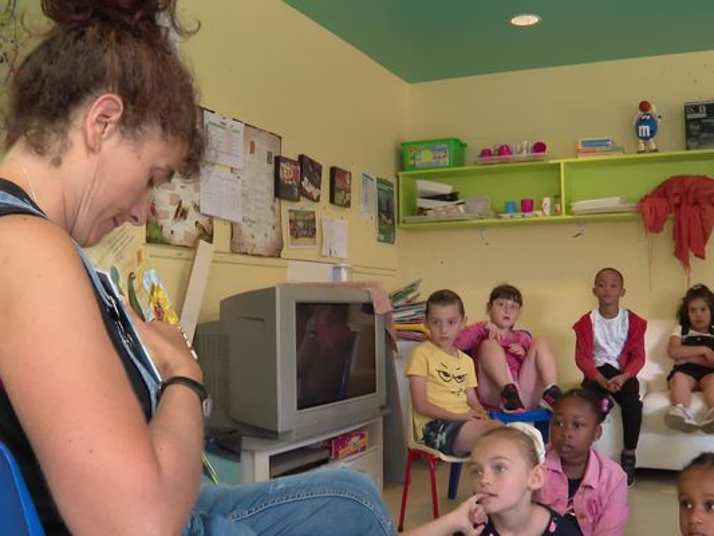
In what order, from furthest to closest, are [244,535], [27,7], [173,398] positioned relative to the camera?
[27,7] > [244,535] > [173,398]

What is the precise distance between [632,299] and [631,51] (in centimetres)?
150

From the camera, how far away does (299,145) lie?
368cm

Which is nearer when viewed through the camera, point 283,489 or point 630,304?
point 283,489

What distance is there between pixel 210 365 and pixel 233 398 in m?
0.18

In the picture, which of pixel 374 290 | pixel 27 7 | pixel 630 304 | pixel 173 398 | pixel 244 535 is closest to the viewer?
pixel 173 398

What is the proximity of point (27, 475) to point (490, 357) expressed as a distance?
313 centimetres

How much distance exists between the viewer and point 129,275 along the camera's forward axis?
1869 mm

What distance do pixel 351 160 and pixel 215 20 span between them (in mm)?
1355

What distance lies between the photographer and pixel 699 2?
366 cm

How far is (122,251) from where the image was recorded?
1873 millimetres

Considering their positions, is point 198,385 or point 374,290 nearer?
point 198,385

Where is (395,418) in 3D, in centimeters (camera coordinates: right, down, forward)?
(19, 73, 356)

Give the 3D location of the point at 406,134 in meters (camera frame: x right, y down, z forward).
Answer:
(0.34, -0.91, 5.04)

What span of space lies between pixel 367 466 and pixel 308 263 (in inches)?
41.1

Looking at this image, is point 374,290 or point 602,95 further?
point 602,95

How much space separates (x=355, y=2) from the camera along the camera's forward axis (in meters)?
3.57

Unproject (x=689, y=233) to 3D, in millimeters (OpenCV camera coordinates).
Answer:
(1908, -196, 4216)

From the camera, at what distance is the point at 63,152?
75cm

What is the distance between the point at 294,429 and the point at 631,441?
189 cm

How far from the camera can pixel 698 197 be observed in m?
4.18

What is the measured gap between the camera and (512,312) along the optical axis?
392 centimetres

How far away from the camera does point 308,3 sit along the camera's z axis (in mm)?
3569
